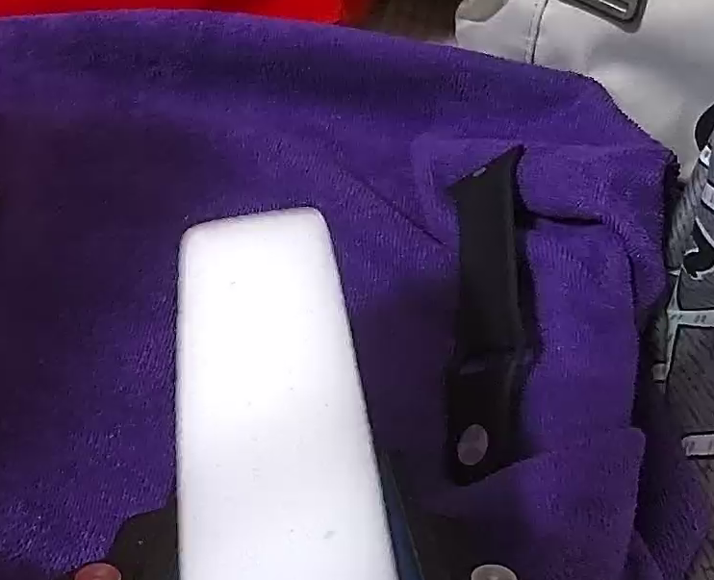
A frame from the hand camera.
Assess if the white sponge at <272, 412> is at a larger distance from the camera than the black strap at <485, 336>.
nope

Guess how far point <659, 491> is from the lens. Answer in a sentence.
Point <659, 491> appears at a camera distance of 0.121 m.

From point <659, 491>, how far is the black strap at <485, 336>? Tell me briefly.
Straight-line distance, point <659, 491> to the black strap at <485, 336>: 0.062 m.

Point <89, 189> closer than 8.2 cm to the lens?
nope

